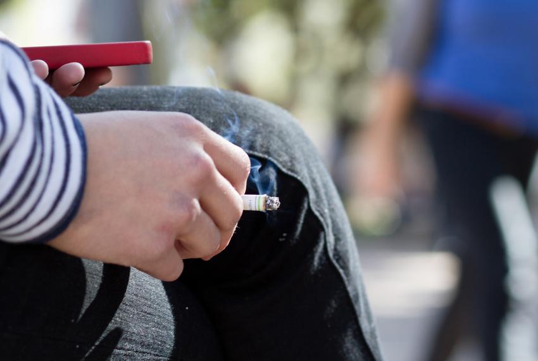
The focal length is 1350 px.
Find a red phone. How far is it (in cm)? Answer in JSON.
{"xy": [93, 54], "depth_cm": 91.5}
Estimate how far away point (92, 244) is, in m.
0.81
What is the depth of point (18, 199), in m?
0.78
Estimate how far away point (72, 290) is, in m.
0.84
